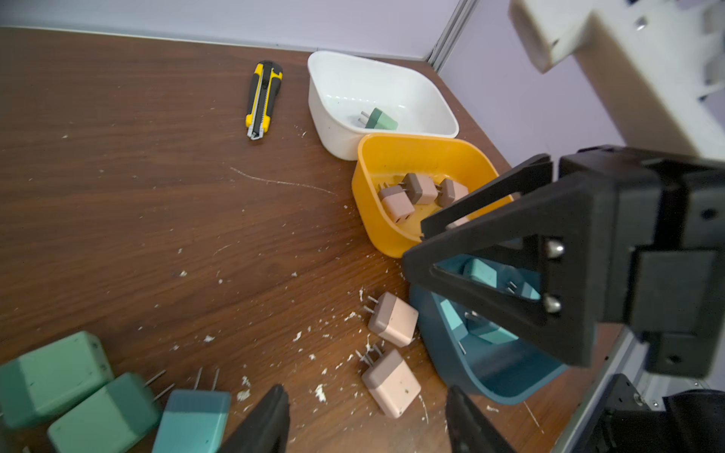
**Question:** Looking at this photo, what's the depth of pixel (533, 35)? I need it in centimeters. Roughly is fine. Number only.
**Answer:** 10

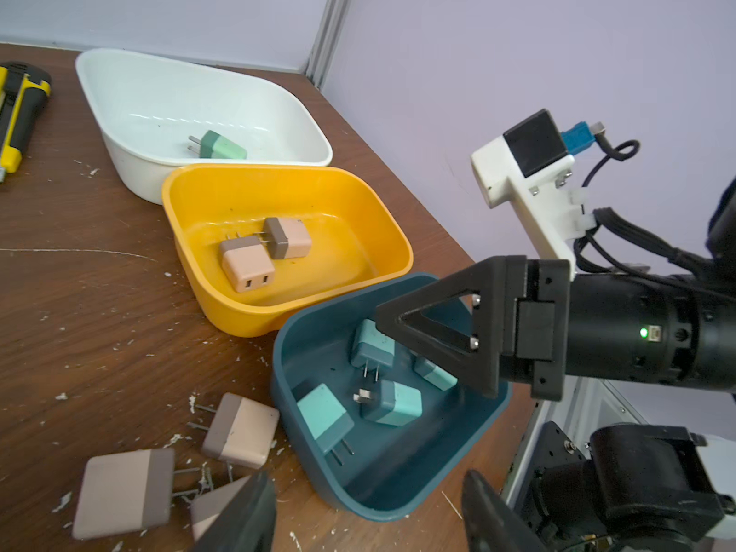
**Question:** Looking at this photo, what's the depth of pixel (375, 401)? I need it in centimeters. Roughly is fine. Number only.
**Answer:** 27

